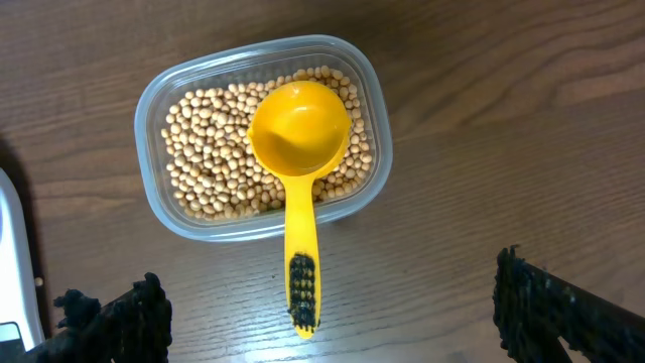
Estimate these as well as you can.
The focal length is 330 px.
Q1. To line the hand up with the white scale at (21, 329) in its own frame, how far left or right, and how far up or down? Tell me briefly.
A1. It's 0.244 meters to the left and 0.150 meters down.

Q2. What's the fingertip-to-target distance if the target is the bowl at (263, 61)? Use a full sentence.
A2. The bowl at (263, 61) is located 0.169 meters from the end effector's fingertips.

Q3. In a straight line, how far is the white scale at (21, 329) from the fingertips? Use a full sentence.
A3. Right now, the white scale at (21, 329) is 0.309 meters from the gripper tips.

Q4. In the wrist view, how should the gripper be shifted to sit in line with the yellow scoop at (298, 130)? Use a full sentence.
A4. The gripper is lined up with the yellow scoop at (298, 130) once it moves 0.015 meters to the left and 0.009 meters up.

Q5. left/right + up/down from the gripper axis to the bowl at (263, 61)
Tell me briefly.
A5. Move 0.038 meters to the left and 0.053 meters up.

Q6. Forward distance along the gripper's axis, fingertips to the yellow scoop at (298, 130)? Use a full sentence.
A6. The fingertips would come level with the yellow scoop at (298, 130) after a forward move of 0.144 meters.

